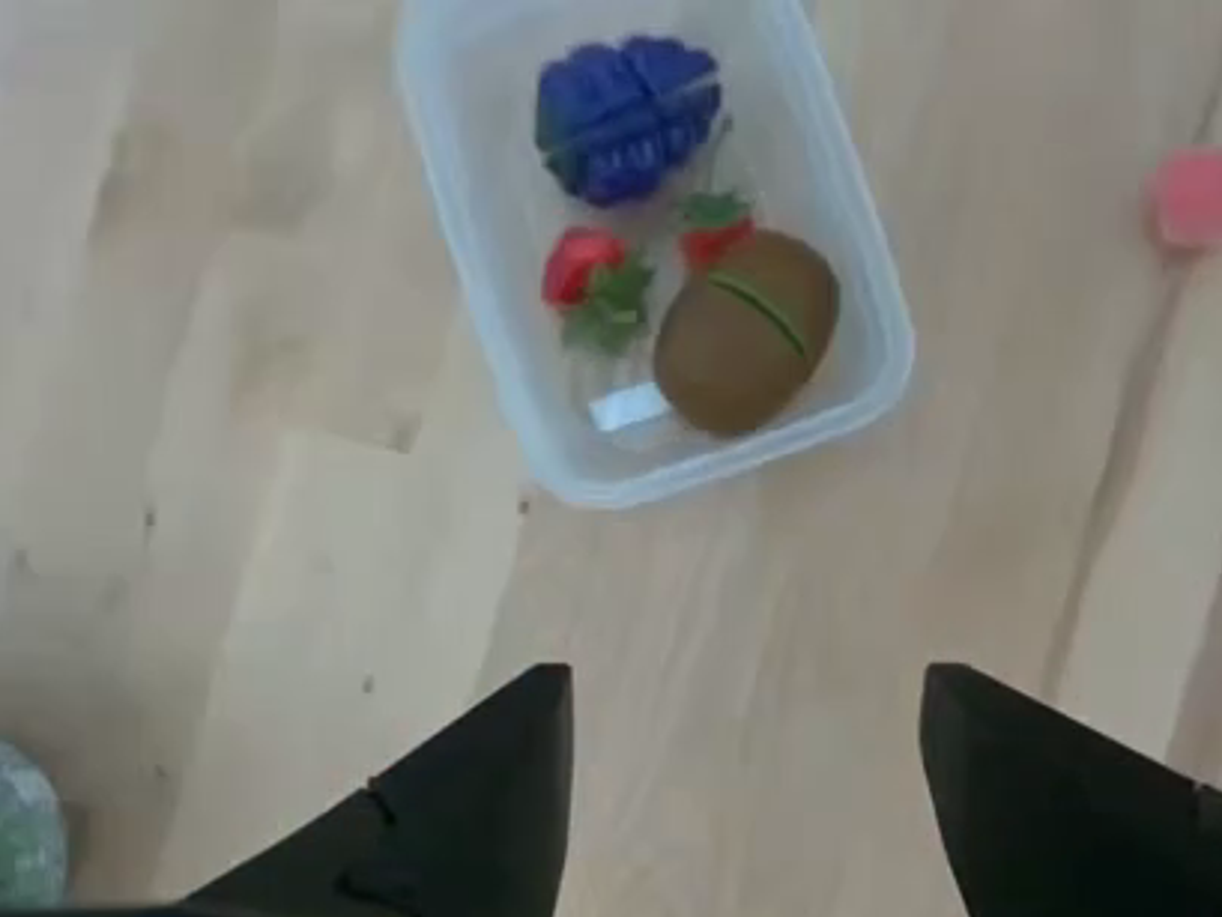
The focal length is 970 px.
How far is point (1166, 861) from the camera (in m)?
0.063
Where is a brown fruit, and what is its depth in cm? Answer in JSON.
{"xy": [751, 324], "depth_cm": 29.0}
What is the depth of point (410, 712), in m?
0.343
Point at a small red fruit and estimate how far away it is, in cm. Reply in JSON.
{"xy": [590, 249], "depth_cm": 31.3}
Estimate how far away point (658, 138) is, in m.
0.308
